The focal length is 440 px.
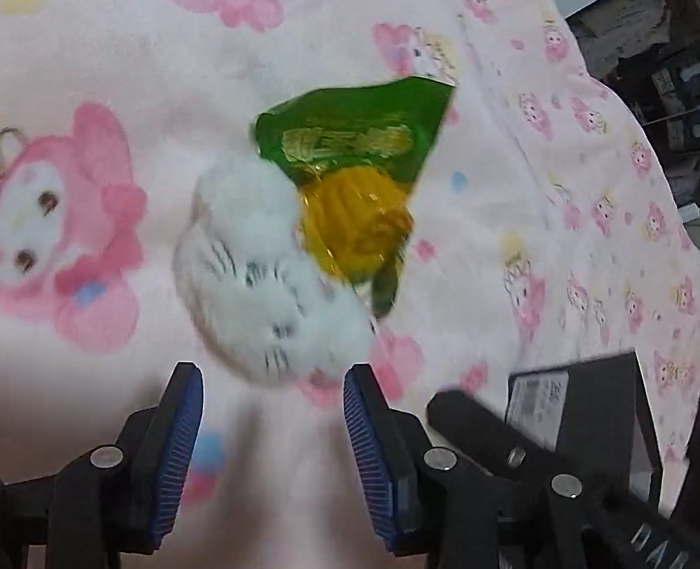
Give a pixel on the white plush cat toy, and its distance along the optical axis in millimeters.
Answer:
[264,284], 154 millimeters

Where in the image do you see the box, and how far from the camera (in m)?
(585, 405), 0.282 m

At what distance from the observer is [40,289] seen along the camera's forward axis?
0.117 metres

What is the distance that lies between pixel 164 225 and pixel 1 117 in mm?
75

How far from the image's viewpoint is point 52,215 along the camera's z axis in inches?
4.70

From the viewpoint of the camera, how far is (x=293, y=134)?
209 millimetres

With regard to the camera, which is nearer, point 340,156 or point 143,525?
point 143,525

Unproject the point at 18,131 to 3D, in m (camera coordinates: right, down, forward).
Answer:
(-0.105, -0.050, 0.105)

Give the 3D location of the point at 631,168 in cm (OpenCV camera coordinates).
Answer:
(59.6, -22.4, 75.0)

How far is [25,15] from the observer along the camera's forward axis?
9.8 cm

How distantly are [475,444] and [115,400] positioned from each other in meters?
0.123

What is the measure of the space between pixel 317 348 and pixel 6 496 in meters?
0.126

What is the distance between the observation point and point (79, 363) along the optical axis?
122 millimetres

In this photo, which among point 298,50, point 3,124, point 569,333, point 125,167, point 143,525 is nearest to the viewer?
point 143,525

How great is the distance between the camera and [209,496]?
14.3 cm

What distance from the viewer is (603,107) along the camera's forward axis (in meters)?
0.709

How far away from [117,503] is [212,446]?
3.35 inches

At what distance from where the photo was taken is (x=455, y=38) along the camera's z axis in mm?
347

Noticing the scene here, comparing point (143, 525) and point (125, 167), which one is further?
point (125, 167)
